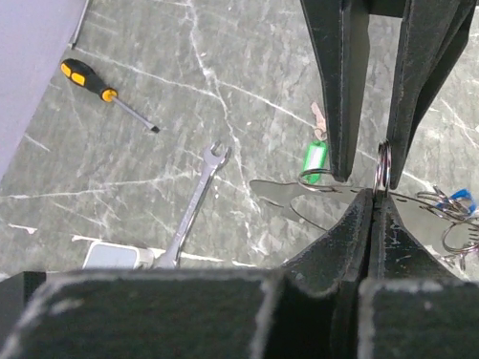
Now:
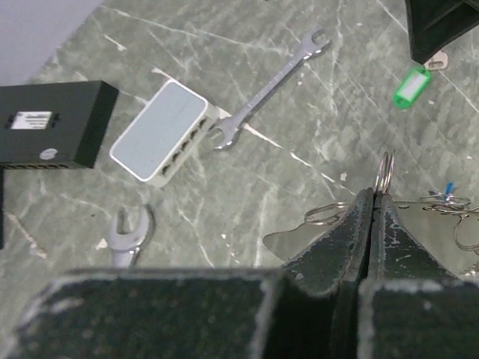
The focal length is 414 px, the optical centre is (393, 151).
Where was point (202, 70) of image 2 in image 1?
[121, 220]
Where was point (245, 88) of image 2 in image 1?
[168, 220]
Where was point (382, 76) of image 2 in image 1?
[286, 161]
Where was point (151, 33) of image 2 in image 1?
[57, 205]
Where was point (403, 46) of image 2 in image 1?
[294, 128]
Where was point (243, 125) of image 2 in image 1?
[180, 255]
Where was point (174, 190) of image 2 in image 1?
hidden
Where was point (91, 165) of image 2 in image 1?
hidden
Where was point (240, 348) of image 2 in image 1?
on the gripper
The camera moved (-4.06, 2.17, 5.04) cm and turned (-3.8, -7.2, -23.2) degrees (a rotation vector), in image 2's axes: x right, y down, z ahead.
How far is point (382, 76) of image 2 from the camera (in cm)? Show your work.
In image 1: (286, 161)
Lens distortion: small
With the camera's turn undone = (286, 161) rotated by (3.8, 7.2, 23.2) degrees = (348, 102)
Parallax in x = 348 - 382 = -34 px
Pixels from centre = 348 - 393 = -45 px
Depth = (focal length * move right - pixels from centre * move ahead) / parallax = (414 * (-4.06) - (-45) * 5.04) / (-34) = (-1680.84 - (-226.8)) / (-34) = -1454.04 / (-34) = 42.8 cm
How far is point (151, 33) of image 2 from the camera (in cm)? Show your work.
In image 1: (57, 205)
Lens distortion: too large to triangulate
Depth: about 51.7 cm
